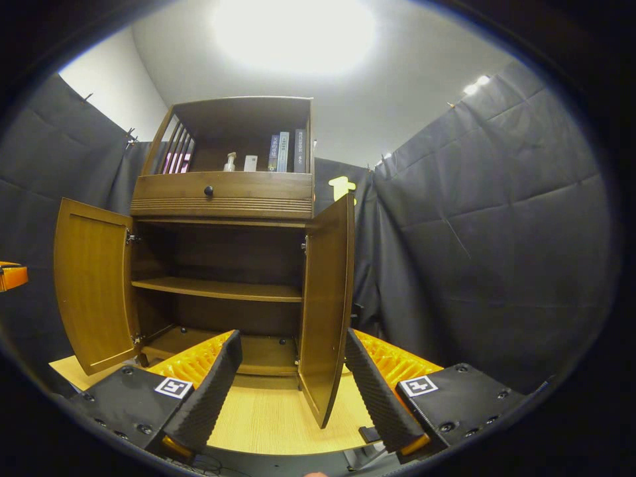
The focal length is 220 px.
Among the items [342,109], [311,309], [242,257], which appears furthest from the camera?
[342,109]

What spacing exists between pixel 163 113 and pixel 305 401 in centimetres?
224.5

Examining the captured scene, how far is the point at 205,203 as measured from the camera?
1.618 feet

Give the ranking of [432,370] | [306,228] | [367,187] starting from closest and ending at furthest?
[432,370], [306,228], [367,187]

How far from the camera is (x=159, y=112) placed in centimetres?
106.6

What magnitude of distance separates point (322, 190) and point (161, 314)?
48.06 inches

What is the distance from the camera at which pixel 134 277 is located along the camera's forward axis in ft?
1.453

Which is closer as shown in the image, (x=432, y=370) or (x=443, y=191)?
(x=432, y=370)

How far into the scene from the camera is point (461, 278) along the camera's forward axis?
0.671 meters

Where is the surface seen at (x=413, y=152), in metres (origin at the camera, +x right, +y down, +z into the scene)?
(0.559, -0.553, 1.042)

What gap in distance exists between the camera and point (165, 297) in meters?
0.643

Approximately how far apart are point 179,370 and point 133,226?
1.986 ft

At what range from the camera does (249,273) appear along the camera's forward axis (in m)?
0.761

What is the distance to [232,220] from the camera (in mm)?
507

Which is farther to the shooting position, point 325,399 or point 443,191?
point 443,191

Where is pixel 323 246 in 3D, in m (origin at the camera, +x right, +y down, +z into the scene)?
(0.011, 0.016, 0.398)

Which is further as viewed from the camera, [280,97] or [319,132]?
[319,132]

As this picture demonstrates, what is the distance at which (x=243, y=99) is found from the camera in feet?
1.945

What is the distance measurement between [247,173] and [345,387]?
0.821m

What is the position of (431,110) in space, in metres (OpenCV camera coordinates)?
(0.750, -0.903, 0.962)

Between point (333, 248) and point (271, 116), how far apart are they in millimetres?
694

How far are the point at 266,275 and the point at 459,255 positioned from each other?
0.757m

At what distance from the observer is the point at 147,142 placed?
0.841 meters
